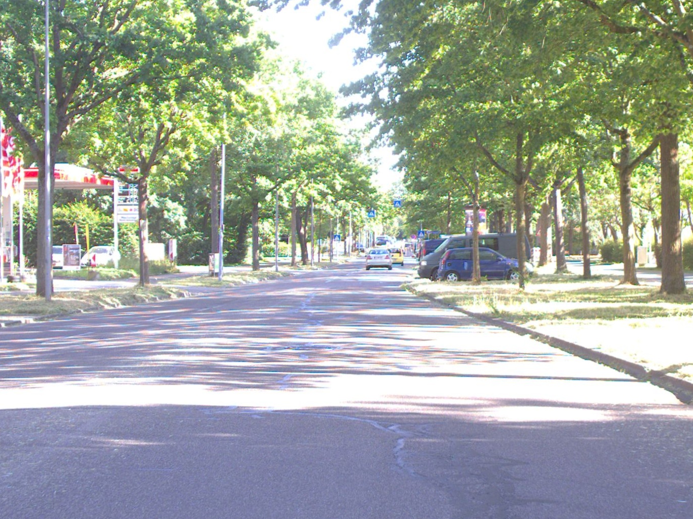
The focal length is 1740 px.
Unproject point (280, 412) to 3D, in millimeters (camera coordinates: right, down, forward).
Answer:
(-596, 1371, 15682)

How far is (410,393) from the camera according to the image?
17.8m

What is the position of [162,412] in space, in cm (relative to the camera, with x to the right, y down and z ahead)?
(-164, 136, 1559)

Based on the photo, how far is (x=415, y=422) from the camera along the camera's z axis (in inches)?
590

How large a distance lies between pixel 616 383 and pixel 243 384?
428 cm

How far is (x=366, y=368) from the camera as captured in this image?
2140 centimetres

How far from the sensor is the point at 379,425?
14.8 m

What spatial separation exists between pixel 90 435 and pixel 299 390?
471 cm

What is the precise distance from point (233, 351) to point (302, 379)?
500 cm

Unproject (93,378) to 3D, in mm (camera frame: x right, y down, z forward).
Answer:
(-2805, 1318, 19407)

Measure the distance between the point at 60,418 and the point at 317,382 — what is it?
4.55 m

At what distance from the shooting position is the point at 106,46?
46.7 m

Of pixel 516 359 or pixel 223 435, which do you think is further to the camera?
pixel 516 359

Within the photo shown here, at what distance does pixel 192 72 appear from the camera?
48.6 m

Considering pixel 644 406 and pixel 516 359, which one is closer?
pixel 644 406

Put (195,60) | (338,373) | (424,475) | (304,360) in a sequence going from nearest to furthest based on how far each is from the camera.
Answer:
(424,475), (338,373), (304,360), (195,60)

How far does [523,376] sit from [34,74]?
97.5ft

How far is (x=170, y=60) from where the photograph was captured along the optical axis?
155 feet

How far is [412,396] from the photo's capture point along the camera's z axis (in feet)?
57.5

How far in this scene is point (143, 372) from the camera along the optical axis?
20.1 m

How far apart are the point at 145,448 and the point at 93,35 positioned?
121 ft

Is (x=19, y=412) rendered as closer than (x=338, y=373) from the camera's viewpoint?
Yes

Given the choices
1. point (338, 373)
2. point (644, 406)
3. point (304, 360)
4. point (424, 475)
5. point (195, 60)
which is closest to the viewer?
point (424, 475)
